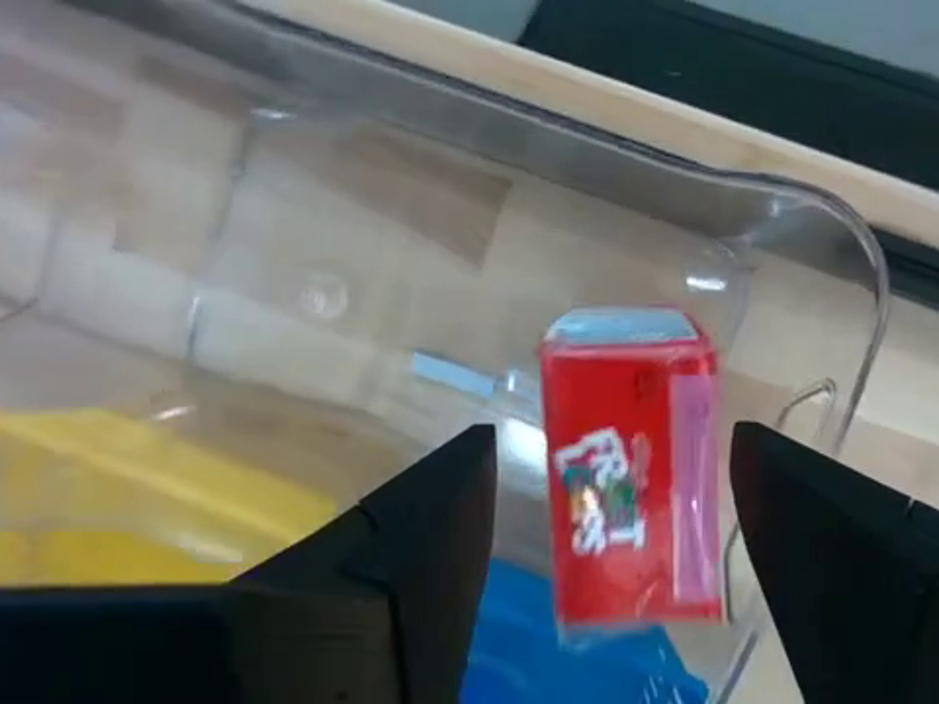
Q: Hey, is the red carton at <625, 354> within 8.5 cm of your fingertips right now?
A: Yes
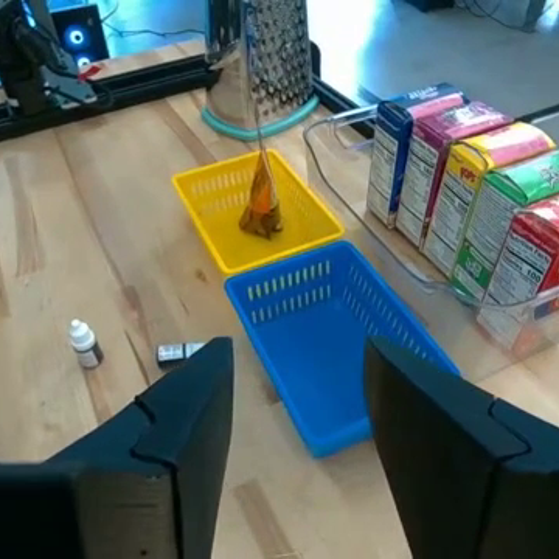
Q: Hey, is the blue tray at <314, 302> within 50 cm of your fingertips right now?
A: Yes
